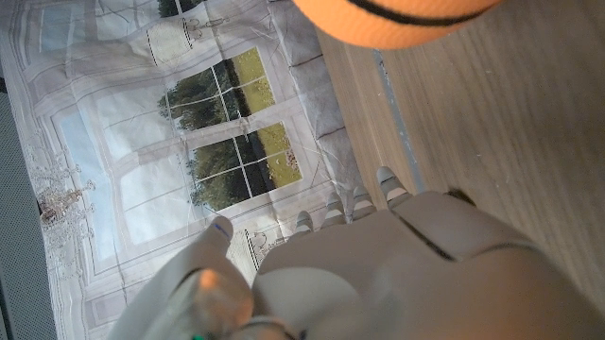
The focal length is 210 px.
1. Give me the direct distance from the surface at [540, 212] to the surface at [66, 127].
84.4 centimetres
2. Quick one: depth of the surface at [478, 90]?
13.7 centimetres
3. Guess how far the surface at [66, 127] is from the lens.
53.2 centimetres
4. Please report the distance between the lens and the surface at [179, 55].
56.3 centimetres
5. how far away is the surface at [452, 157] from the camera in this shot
17.9 centimetres
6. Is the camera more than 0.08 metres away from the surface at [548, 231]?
Yes
